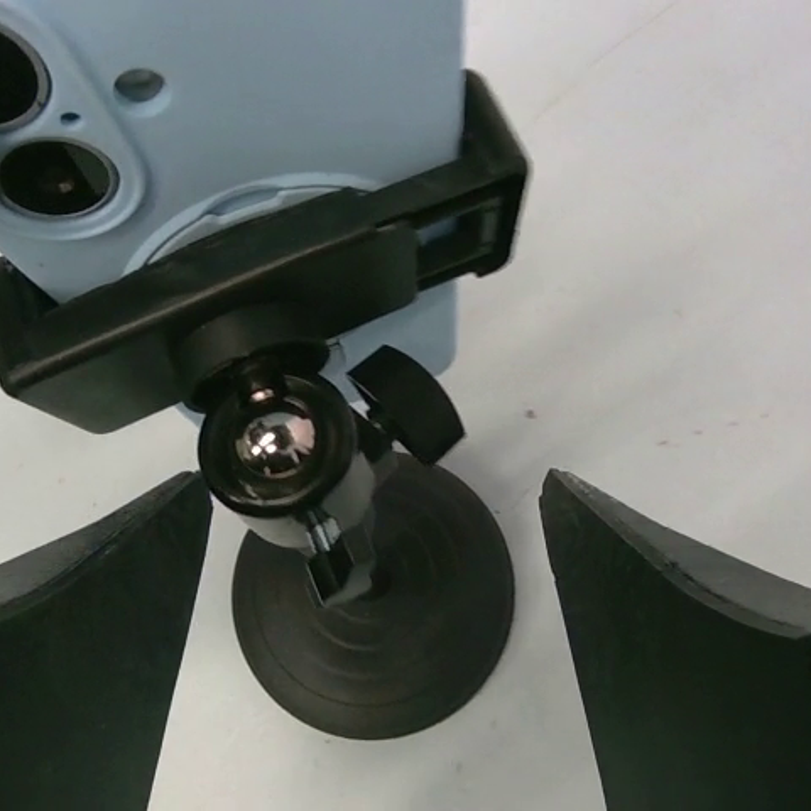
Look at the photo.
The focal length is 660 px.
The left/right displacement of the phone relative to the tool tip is 3 centimetres left.
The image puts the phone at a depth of 9 centimetres.
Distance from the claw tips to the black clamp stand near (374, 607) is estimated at 13 centimetres.
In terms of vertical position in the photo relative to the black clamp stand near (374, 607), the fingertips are further up.
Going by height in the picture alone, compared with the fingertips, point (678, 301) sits higher.
